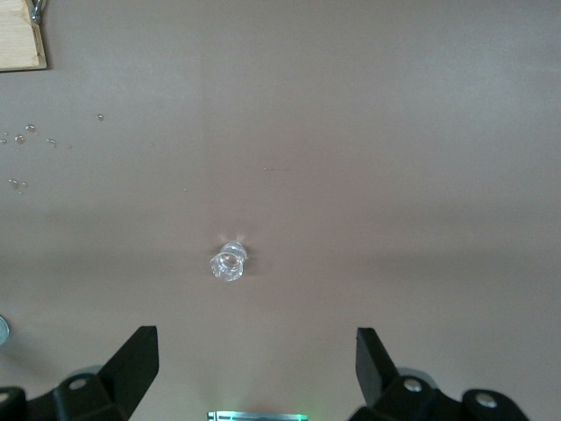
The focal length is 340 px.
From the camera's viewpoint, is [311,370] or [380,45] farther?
[311,370]

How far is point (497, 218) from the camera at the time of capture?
55.1cm

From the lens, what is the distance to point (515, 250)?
1.846ft

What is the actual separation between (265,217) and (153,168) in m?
0.198

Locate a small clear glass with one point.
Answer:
(229,261)

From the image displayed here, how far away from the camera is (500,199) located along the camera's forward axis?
0.543 metres

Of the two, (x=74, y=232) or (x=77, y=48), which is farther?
(x=74, y=232)

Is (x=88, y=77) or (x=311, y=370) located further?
(x=311, y=370)

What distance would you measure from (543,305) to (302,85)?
55.6 centimetres

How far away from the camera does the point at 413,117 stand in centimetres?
51.8

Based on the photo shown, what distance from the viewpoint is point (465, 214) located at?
1.808 ft

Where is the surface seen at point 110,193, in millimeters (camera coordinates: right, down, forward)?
(-290, -31, 566)

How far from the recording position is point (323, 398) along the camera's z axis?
64.9 cm

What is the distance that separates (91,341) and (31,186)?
30.4cm

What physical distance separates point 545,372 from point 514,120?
46.3 centimetres

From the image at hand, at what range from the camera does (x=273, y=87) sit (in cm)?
51.5

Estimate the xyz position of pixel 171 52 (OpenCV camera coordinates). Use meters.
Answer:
(-0.168, -0.241, 0.509)

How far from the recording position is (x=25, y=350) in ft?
2.126
